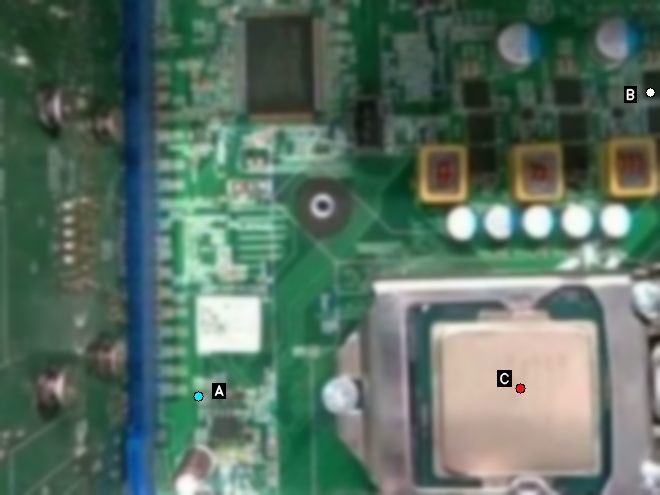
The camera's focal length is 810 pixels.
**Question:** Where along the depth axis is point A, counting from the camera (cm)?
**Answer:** approximately 16.7 centimetres

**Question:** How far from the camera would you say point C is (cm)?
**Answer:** approximately 15.7 centimetres

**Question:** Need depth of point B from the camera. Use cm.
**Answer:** approximately 15.8 centimetres

